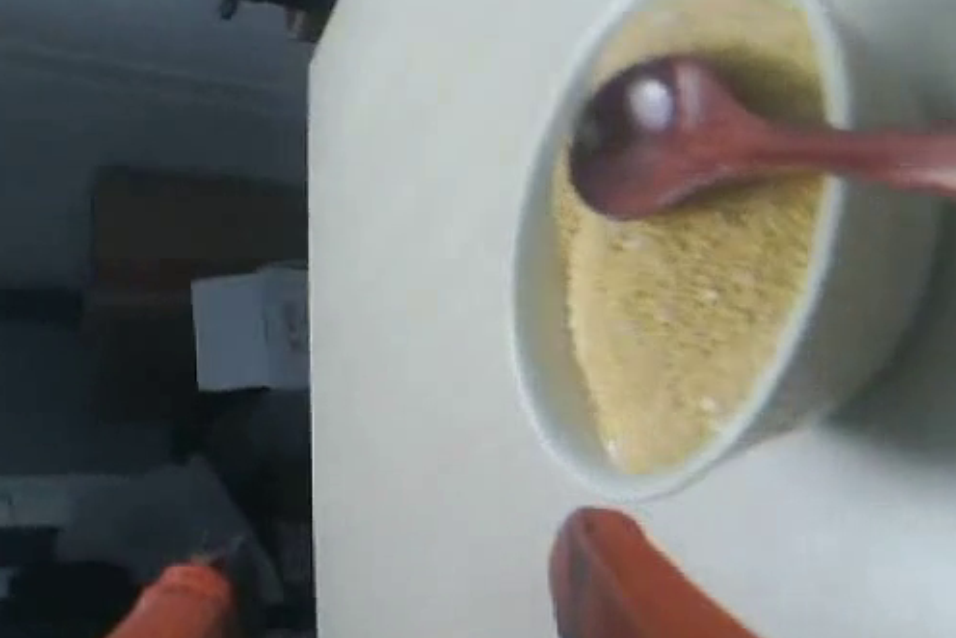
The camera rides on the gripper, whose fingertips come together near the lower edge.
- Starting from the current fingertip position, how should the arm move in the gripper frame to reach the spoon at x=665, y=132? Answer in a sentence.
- Relative to the gripper's fingertips, the spoon at x=665, y=132 is positioned 5.8 centimeters to the right, 4.3 centimeters up and 11.4 centimeters forward.
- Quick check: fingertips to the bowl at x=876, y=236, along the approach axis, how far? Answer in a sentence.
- The forward distance from the fingertips along the gripper's pointing direction to the bowl at x=876, y=236 is 7.0 centimeters.
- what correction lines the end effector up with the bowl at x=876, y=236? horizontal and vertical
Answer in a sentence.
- Aiming the tool tip at the bowl at x=876, y=236 without moving forward requires 8.6 centimeters to the right and 3.0 centimeters up.
